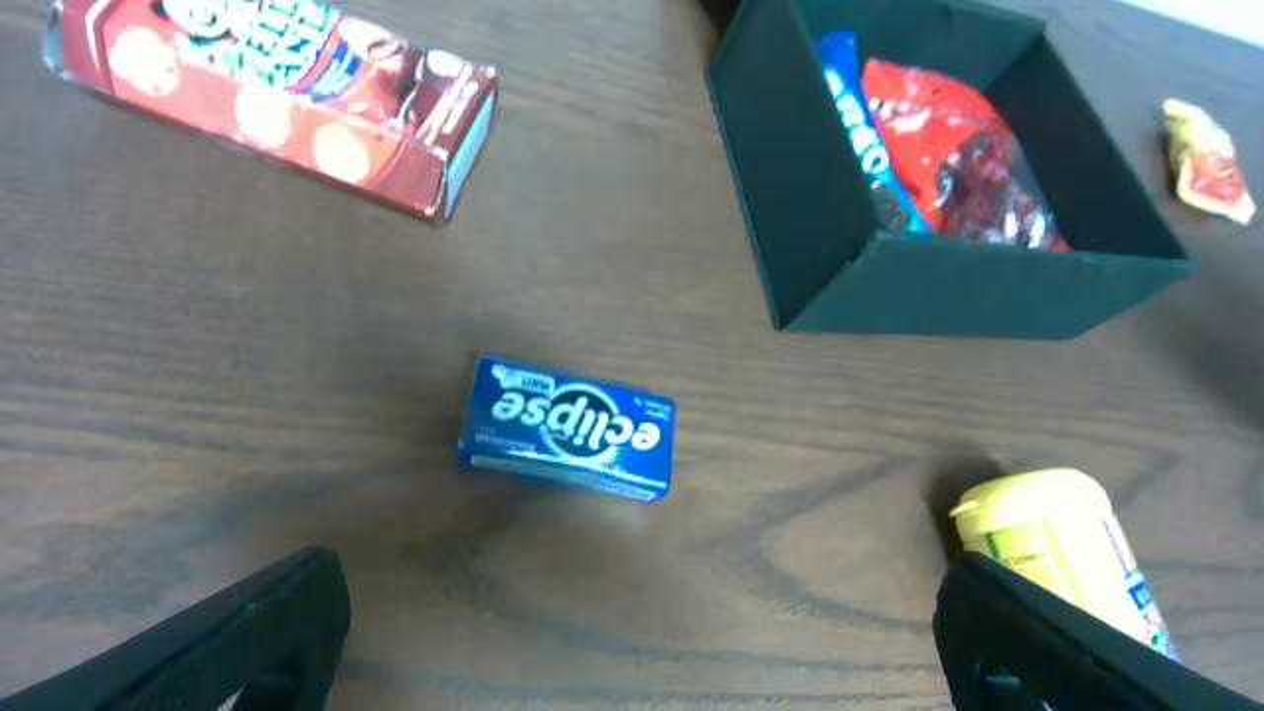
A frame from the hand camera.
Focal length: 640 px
- longest side of the blue mint box at (563, 427): 8 cm
- the blue mint box at (563, 427) width estimate: 4 cm
- the blue mint box at (563, 427) depth: 23 cm
- spatial distance the blue mint box at (563, 427) to the blue wrapper at (836, 46): 28 cm
